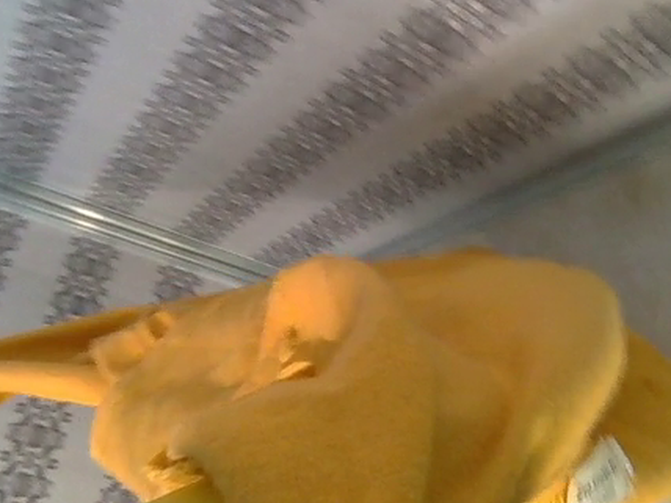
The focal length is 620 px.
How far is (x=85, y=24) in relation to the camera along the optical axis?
0.550 m

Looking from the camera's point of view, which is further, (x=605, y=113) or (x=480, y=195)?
(x=480, y=195)

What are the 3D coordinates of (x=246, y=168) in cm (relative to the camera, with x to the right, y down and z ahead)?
(-10.8, -10.1, 74.8)

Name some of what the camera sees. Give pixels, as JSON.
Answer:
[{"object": "small white label", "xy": [598, 481]}]

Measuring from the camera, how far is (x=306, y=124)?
653 mm

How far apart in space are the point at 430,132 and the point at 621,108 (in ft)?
0.588

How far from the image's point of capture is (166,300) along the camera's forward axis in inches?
36.84

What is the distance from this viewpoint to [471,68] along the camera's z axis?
0.545 metres

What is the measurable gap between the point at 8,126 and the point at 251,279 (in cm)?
43.1

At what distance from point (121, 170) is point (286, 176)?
8.62 inches

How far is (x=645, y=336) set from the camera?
0.497 m

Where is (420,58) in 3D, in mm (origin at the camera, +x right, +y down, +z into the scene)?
(75, -170, 543)

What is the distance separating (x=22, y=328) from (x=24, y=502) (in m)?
0.219

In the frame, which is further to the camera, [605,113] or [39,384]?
[605,113]

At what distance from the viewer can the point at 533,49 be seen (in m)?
0.515

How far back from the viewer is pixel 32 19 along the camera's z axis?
0.554 meters

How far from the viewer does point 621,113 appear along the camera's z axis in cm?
57.0

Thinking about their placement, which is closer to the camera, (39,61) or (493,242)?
(39,61)
